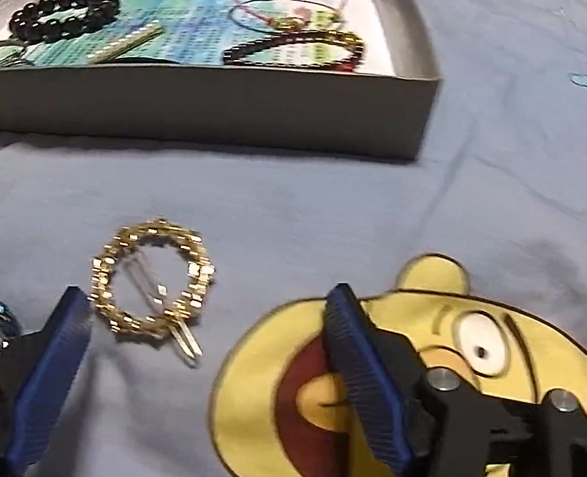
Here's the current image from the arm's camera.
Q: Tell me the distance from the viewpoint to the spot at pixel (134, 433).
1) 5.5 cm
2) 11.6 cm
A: 2
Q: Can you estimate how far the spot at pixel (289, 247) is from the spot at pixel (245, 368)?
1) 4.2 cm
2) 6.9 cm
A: 1
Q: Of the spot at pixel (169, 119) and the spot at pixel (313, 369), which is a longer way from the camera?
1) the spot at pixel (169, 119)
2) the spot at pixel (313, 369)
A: 1
